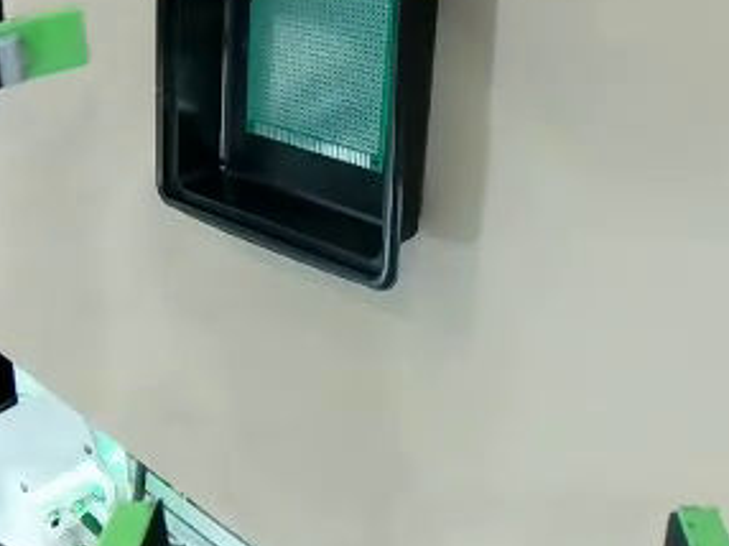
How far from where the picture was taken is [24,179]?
57.3cm

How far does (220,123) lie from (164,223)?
0.09m

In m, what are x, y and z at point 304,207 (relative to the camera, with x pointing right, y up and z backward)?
(-0.025, 0.026, -0.371)

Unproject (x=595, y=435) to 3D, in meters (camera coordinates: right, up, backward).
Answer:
(0.080, -0.056, -0.306)

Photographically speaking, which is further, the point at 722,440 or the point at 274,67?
the point at 274,67

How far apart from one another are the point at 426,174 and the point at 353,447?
5.30 inches

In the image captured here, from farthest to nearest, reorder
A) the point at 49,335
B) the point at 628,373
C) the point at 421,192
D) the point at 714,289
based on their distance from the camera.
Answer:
the point at 49,335, the point at 421,192, the point at 628,373, the point at 714,289

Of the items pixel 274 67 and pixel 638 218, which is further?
pixel 274 67

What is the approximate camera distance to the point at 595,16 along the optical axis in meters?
0.27

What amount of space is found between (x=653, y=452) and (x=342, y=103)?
0.18 meters

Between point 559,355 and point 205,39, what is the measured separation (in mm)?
199

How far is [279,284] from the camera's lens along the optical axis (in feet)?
1.34

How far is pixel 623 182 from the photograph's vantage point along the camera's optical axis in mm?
276

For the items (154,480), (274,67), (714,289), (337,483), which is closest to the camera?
(714,289)

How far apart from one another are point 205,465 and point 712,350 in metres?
0.31

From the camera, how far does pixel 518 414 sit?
0.33m

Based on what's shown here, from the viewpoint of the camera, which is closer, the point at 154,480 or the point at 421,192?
the point at 421,192

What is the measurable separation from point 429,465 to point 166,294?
183 millimetres

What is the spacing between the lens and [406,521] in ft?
1.27

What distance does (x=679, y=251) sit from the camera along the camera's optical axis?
0.27 meters

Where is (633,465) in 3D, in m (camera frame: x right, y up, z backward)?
(0.091, -0.066, -0.297)

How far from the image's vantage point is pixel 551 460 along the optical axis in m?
0.32

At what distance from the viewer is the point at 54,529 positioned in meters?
0.86
